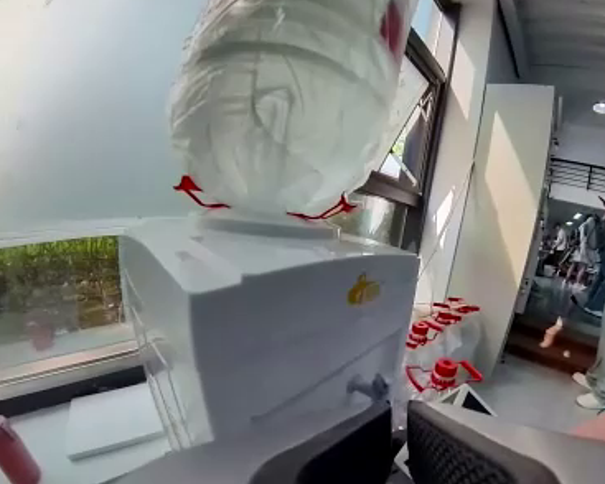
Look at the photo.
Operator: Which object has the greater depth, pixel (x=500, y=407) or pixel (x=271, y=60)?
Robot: pixel (x=500, y=407)
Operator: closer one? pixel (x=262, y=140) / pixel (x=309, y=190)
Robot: pixel (x=262, y=140)
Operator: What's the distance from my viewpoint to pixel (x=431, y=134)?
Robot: 137.1cm
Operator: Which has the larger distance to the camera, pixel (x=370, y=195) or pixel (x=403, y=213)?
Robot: pixel (x=403, y=213)
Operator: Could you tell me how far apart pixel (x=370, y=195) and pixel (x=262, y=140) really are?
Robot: 109.3cm
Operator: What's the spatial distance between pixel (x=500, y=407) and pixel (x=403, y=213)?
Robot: 131.6cm
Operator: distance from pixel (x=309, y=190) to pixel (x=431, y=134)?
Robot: 149.6cm
